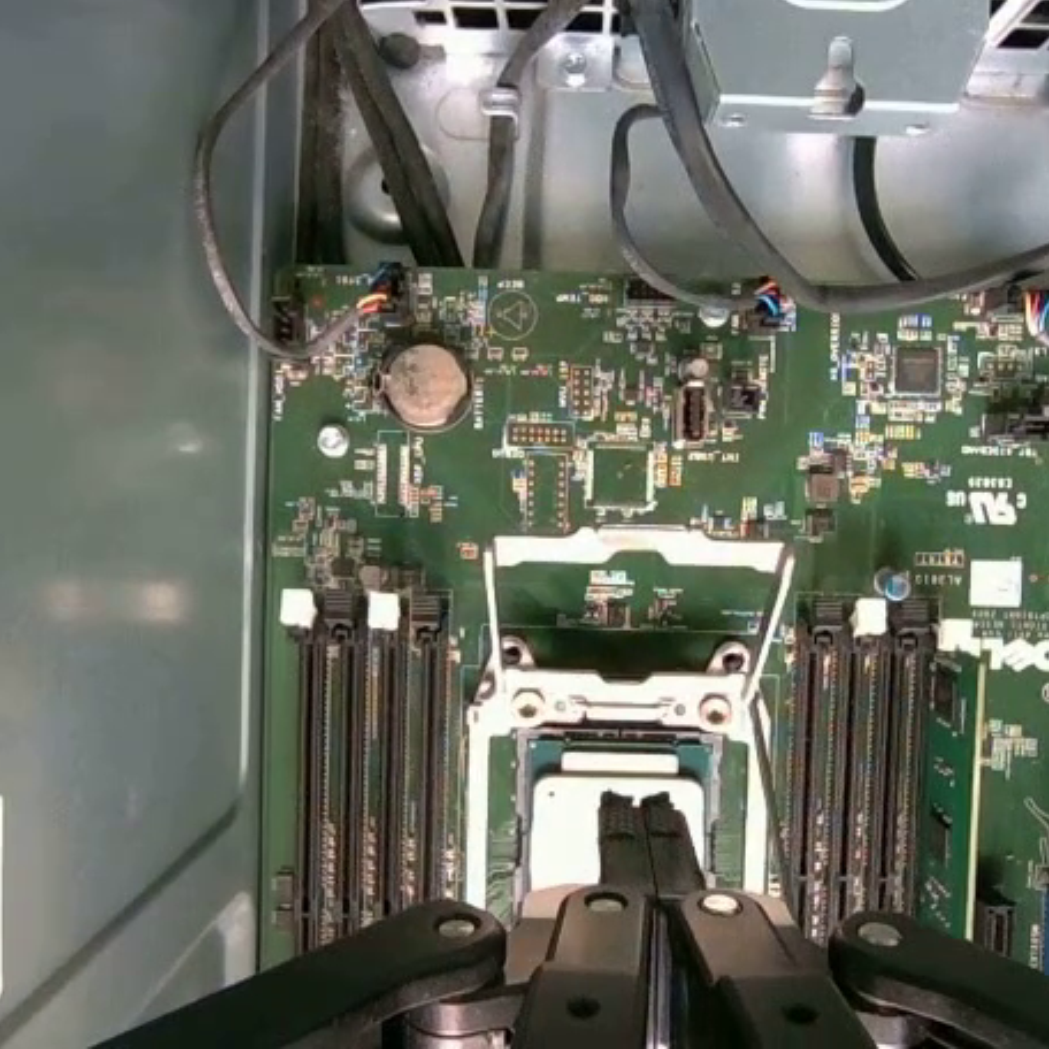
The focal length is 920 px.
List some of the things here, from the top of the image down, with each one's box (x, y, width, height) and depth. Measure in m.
1. black cable: [334, 2, 131, 265]; 0.238 m
2. black cable: [610, 106, 147, 205]; 0.178 m
3. black cable: [851, 136, 67, 145]; 0.234 m
4. metal CPU socket bracket: [465, 527, 329, 377]; 0.227 m
5. black memory slot: [409, 594, 44, 305]; 0.229 m
6. black memory slot: [883, 603, 53, 310]; 0.215 m
7. black memory slot: [294, 628, 40, 324]; 0.231 m
8. black memory slot: [366, 630, 43, 288]; 0.228 m
9. black memory slot: [334, 633, 36, 303]; 0.229 m
10. black memory slot: [847, 637, 48, 276]; 0.230 m

